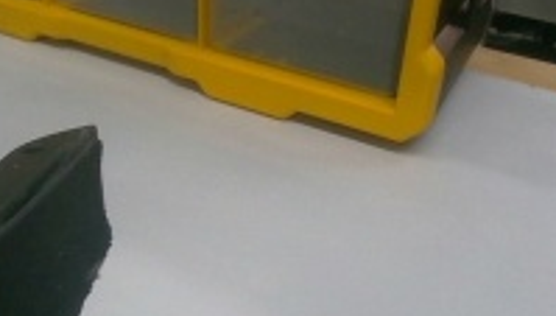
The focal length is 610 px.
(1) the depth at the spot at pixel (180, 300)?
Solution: 22.3 centimetres
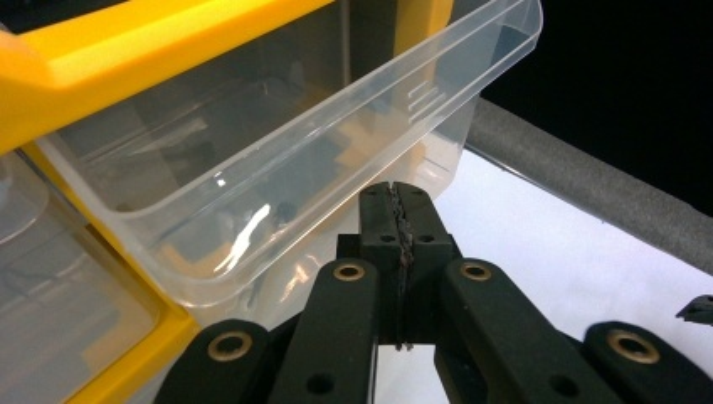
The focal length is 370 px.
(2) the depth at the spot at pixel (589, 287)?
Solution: 36.8 centimetres
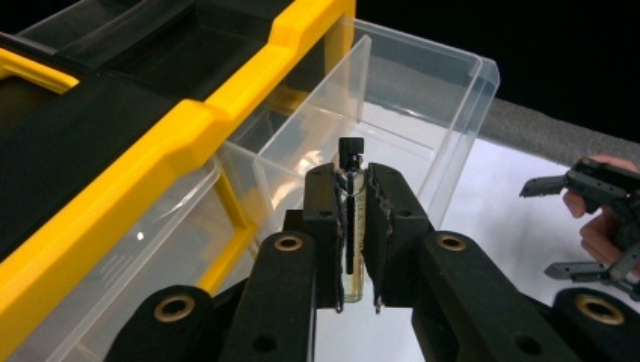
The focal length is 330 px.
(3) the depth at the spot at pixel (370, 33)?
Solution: 20.6 centimetres
